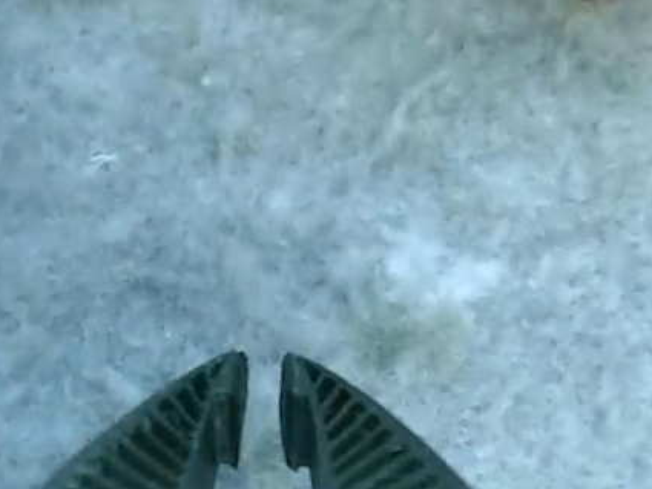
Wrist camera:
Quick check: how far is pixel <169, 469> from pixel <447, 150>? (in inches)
3.3
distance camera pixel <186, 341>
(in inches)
5.3
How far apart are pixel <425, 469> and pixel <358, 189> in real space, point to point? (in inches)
2.4
